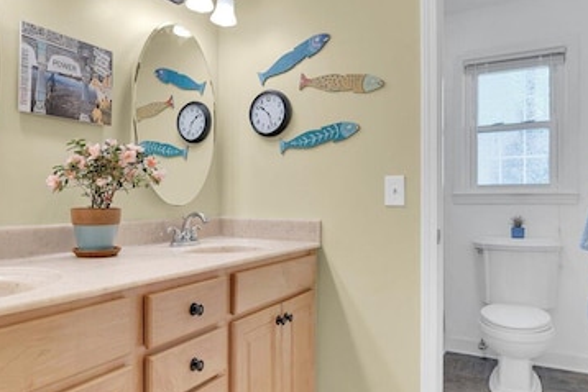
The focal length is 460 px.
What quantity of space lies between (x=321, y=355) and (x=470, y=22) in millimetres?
2555

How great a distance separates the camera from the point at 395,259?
1.97 metres

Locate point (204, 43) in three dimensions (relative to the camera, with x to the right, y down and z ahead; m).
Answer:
(-0.46, -0.77, 2.28)

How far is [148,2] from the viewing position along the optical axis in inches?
76.8

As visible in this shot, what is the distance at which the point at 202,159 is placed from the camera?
220 centimetres

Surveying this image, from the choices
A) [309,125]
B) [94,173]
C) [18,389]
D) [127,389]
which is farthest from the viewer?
[309,125]

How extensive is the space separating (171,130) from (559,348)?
109 inches

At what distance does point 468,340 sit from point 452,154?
1.29 meters

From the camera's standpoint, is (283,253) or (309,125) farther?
(309,125)

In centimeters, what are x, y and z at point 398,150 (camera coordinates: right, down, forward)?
(42, -19, 197)

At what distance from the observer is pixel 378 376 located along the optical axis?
199 centimetres

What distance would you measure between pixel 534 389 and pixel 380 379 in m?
1.20

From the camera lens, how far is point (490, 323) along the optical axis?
261 centimetres

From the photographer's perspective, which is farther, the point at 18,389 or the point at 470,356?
the point at 470,356

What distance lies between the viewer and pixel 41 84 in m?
1.47

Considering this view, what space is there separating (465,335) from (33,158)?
2969 millimetres

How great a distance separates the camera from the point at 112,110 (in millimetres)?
1762

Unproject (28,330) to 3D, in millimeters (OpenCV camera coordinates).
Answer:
(-514, 260, 832)

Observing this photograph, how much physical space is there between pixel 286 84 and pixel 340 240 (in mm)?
775

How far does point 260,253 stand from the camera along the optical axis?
5.36 feet

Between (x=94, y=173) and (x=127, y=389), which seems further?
(x=94, y=173)

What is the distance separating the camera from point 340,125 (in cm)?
207

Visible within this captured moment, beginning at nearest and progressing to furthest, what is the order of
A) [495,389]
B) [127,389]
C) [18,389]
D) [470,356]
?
[18,389], [127,389], [495,389], [470,356]
